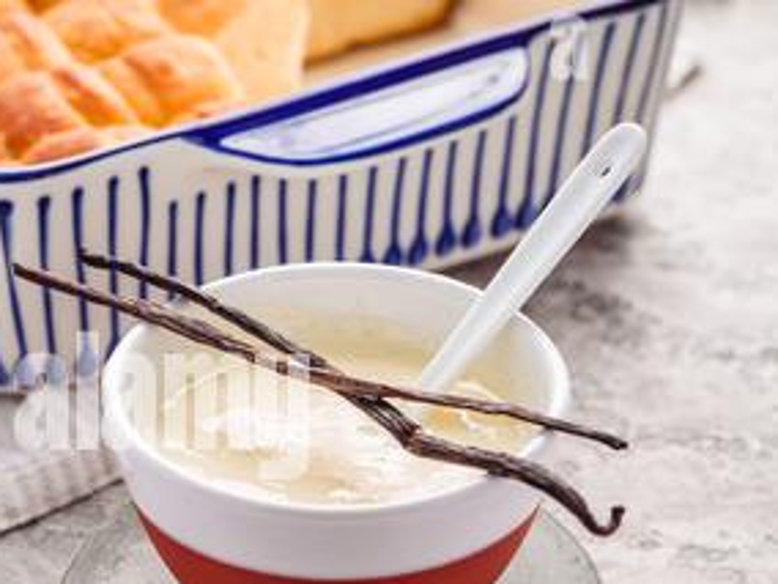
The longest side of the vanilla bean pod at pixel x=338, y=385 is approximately 165 mm.
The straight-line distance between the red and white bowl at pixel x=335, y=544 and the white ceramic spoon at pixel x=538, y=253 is 100 mm.
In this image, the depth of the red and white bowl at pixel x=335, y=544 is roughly 681 mm.
